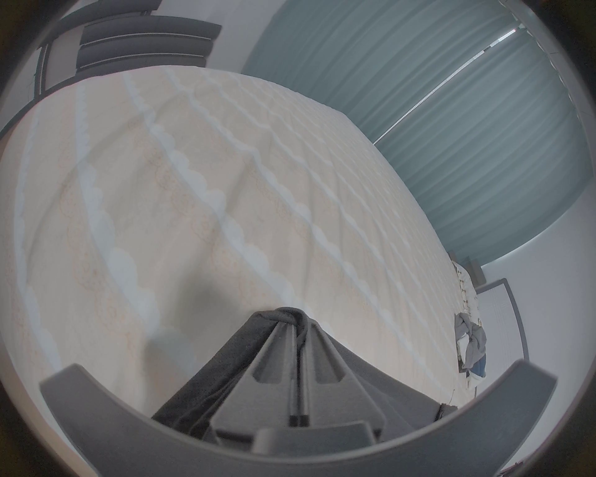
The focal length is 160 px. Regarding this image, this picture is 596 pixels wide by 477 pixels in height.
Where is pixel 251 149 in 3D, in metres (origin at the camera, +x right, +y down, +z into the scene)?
(-0.054, -0.107, 0.173)

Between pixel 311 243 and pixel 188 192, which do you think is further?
pixel 311 243

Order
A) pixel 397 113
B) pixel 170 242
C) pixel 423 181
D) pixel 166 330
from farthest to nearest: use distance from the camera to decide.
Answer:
pixel 423 181, pixel 397 113, pixel 170 242, pixel 166 330

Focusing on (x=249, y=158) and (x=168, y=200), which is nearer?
(x=168, y=200)

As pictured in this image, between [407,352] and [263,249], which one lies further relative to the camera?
[407,352]

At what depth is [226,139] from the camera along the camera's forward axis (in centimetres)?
15.8

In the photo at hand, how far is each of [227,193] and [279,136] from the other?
16.1 centimetres

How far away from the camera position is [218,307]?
0.090m

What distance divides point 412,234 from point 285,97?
1.830 ft

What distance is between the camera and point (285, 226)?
15.0cm

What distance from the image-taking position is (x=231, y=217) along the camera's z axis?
0.121 metres

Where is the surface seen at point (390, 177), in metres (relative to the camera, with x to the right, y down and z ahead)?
(0.435, -0.288, 0.660)

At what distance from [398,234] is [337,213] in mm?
224

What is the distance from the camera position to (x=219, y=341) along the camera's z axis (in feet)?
0.263

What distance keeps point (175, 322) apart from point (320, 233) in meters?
0.149

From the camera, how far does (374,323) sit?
0.534 feet

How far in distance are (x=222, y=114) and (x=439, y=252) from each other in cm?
107.2

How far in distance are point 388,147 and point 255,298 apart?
4.919 feet

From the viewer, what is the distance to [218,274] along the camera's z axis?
98mm

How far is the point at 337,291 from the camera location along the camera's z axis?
0.499 feet

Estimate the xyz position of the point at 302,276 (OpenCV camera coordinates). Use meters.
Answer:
(0.005, 0.032, 0.136)

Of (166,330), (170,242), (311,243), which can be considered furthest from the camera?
(311,243)

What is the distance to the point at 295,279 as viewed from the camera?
131 mm
